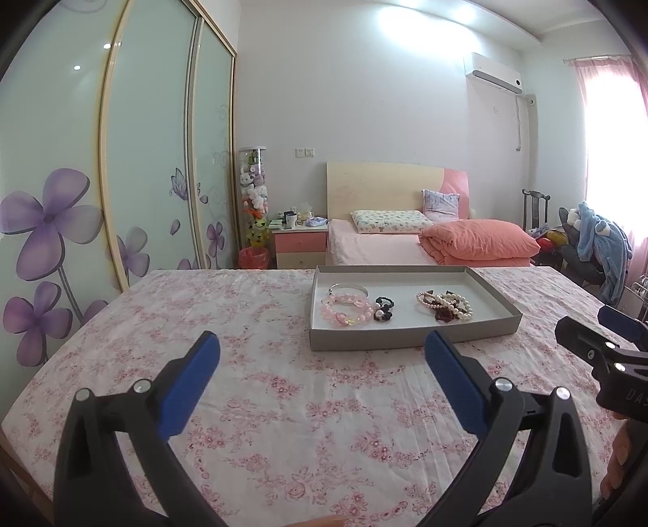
Is the surface at (267, 174) at a shallower depth than the surface at (285, 367)? (yes/no) No
Which one is more distant from the lens: the surface at (437, 156) or the surface at (486, 380)? Answer in a sentence. Between the surface at (486, 380) and the surface at (437, 156), the one that lies farther from the camera is the surface at (437, 156).
camera to the surface at (218, 95) longer than camera to the surface at (348, 374)? (yes/no) Yes
What is the depth value of the surface at (475, 199)? Report lengths in feet. Answer in a sentence. The picture puts the surface at (475, 199) at a depth of 7.7 ft.
